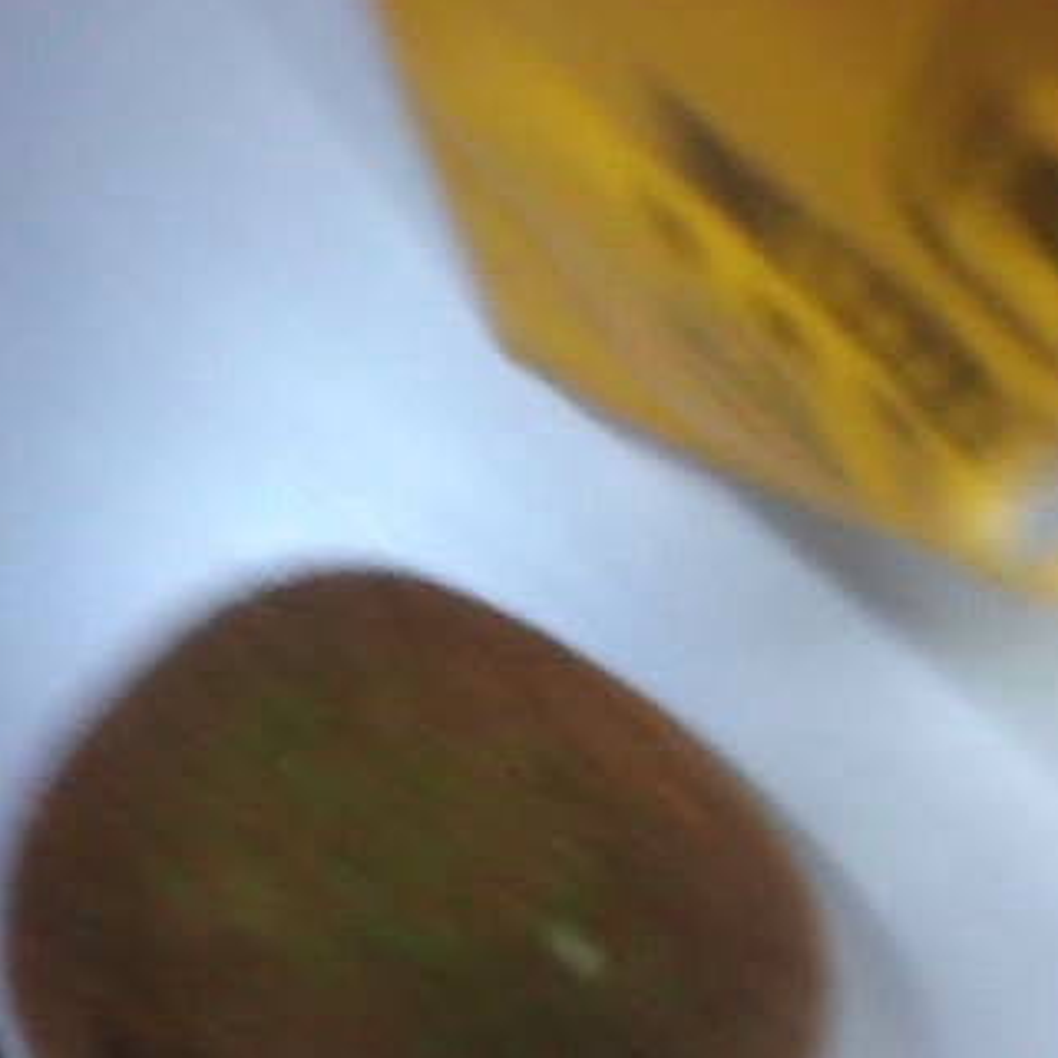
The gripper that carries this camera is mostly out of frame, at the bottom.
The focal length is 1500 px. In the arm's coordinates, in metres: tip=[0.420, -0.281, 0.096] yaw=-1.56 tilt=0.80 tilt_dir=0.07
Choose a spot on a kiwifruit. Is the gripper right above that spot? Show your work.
Kiwifruit: at (414, 914)
Spot straight below the gripper: (609, 1011)
Gap right in the image: about -0.015 m
Gap up in the image: about 0.006 m
Image right, in the arm's axes = (cos(yaw), sin(yaw)) = (cos(-1.56), sin(-1.56)) = (0.011, -1.000)
Image up, in the arm's axes = (-sin(yaw), cos(yaw)) = (1.000, 0.011)
Move = gap right * image right + gap up * image up = -0.015 * (0.011, -1.000) + 0.006 * (1.000, 0.011) = (0.006, 0.015) m
New position = tip + move = (0.420, -0.281) + (0.006, 0.015) = (0.426, -0.266) m
Length of the move = sqrt(0.006^2 + 0.015^2) = 0.016 m
Lined up (within 0.02 m)? 0.016 < 0.02, so yes
